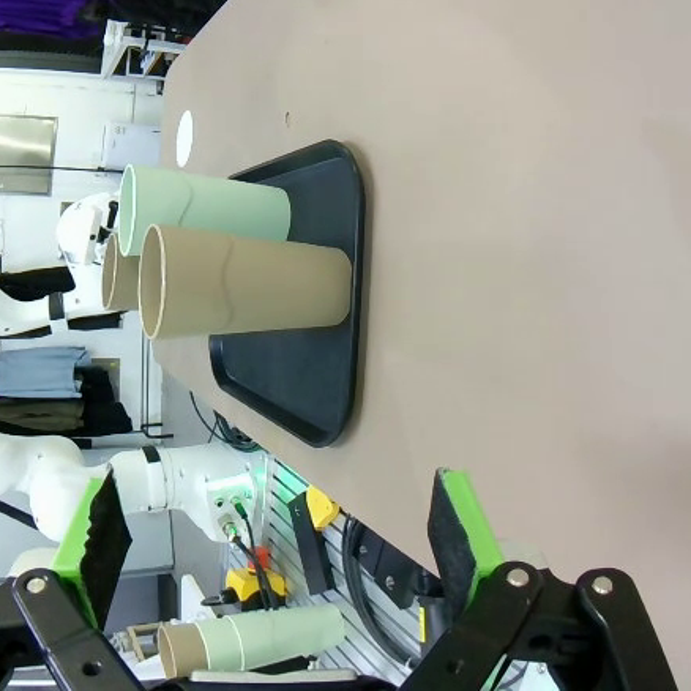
Seen in the photo, is the mint cup at (158, 197) positioned left or right of the tray at (295, 376)? Return JSON.

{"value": "left"}

Horizontally speaking, does the tan cup at (207, 281) need to move left or right to be in the middle of the image? Return JSON.

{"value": "right"}

which way does the tray at (295, 376) move in the image to get to the mint cup at (158, 197), up or down? Return JSON.

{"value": "up"}

